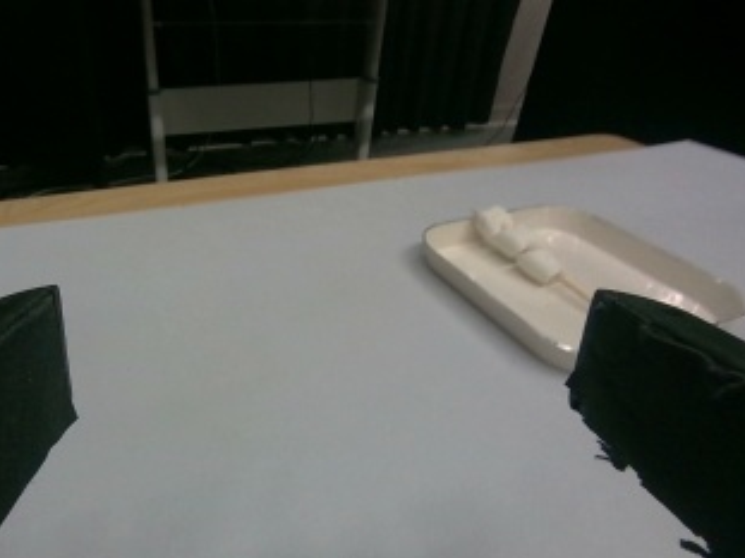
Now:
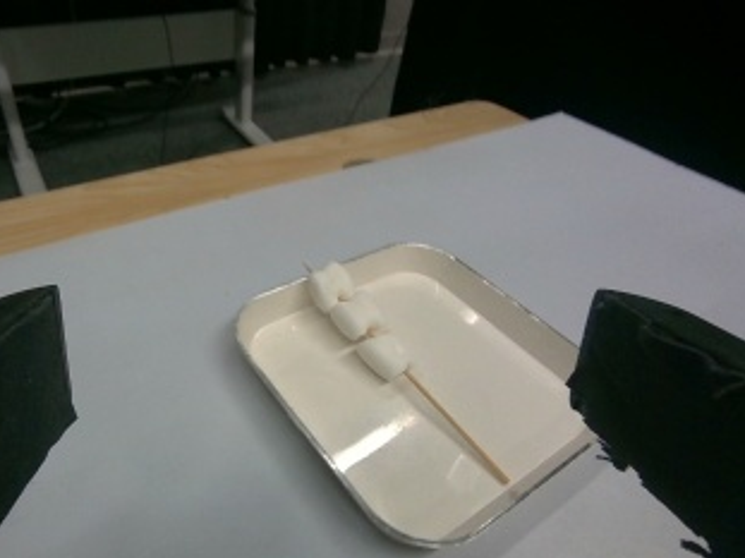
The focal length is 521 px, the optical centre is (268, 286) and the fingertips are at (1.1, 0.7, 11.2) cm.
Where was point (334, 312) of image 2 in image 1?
[497, 237]
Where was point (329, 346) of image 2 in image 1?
[493, 262]
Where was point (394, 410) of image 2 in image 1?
[550, 301]
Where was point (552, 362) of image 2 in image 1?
[702, 297]
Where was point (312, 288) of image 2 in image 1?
[479, 222]
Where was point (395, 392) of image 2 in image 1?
[549, 293]
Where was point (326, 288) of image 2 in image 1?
[492, 220]
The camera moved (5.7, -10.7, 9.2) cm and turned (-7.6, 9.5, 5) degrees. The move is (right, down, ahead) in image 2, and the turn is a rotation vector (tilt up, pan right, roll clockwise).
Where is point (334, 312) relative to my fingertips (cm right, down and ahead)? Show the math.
Same point in image 1: (497, 237)
Lens distortion: small
With the camera's turn undone = (497, 237) rotated by (7.6, -9.5, -5) degrees = (396, 155)
Parallax in y = 155 - 312 = -157 px
Pixels from centre = 155 - 286 = -131 px
Depth = (focal length * move down - pixels from centre * move ahead) / parallax = (521 * (-10.7) - (-131) * 9.2) / (-157) = (-5574.7 - (-1205.2)) / (-157) = -4369.5 / (-157) = 27.8 cm
Right of the camera = (x - centre x) * depth / focal length = (334 - 268) * 27.8 / 521 = 3.5 cm
Down from the camera = (y - centre y) * depth / focal length = (312 - 286) * 27.8 / 521 = 1.4 cm
Offset = (right, down, depth) - fingertips = (3.5, 1.4, 27.8) - (1.1, 0.7, 11.2) = (2.4, 0.7, 16.6) cm
Would the fingertips close on that exact spot? no
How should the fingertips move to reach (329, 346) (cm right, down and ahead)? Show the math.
Same point in image 1: (493, 262)
Lens distortion: small
With the camera's turn undone = (493, 262) rotated by (7.6, -9.5, -5) degrees = (394, 180)
Parallax in y = 180 - 346 = -166 px
Pixels from centre = 180 - 286 = -106 px
Depth = (focal length * move down - pixels from centre * move ahead) / parallax = (521 * (-10.7) - (-106) * 9.2) / (-166) = (-5574.7 - (-975.2)) / (-166) = -4599.5 / (-166) = 27.7 cm
Right of the camera = (x - centre x) * depth / focal length = (329 - 268) * 27.7 / 521 = 3.2 cm
Down from the camera = (y - centre y) * depth / focal length = (346 - 286) * 27.7 / 521 = 3.2 cm
Offset = (right, down, depth) - fingertips = (3.2, 3.2, 27.7) - (1.1, 0.7, 11.2) = (2.1, 2.5, 16.5) cm
Would the fingertips close on that exact spot? no
